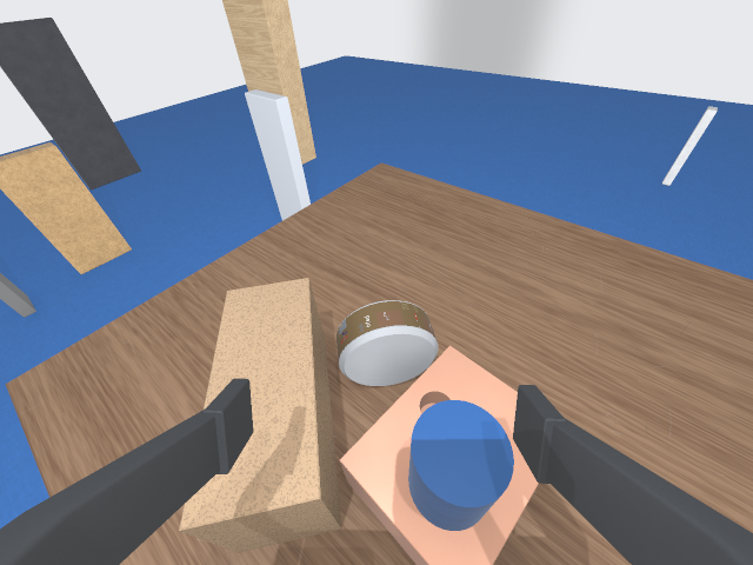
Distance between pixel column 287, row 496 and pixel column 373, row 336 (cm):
11.3
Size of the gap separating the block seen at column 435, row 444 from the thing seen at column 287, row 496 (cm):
0.8
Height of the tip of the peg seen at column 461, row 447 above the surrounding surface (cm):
5.9
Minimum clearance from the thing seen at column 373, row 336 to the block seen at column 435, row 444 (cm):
0.6
